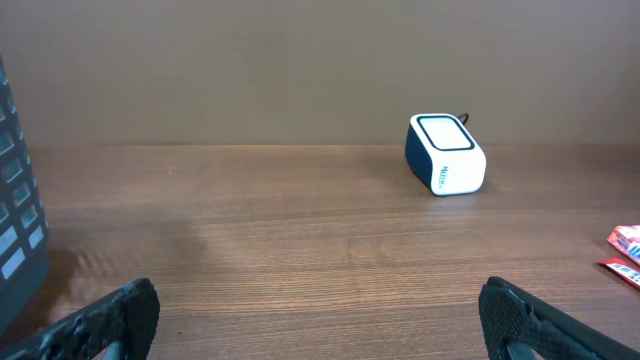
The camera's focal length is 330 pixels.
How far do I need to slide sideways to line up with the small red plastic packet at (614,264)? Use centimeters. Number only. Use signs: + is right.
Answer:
32.5
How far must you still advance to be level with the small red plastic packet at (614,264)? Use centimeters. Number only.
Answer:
20.8
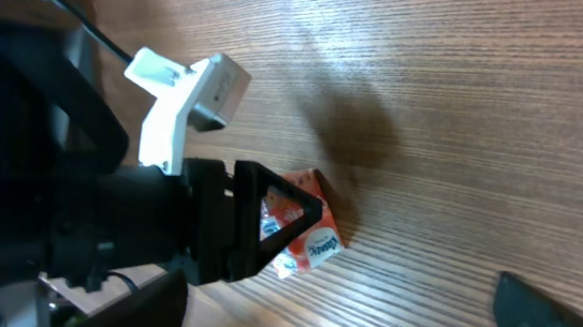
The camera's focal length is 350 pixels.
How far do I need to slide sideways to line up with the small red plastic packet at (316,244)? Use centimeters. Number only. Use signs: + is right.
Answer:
-1.9
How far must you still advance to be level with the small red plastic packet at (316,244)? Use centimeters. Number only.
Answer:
14.2
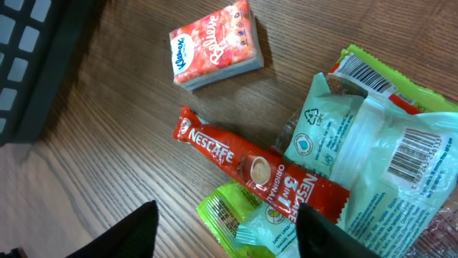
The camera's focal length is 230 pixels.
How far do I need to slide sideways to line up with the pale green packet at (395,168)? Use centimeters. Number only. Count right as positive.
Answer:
7.7
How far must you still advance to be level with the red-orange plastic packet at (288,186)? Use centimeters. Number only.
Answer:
3.8
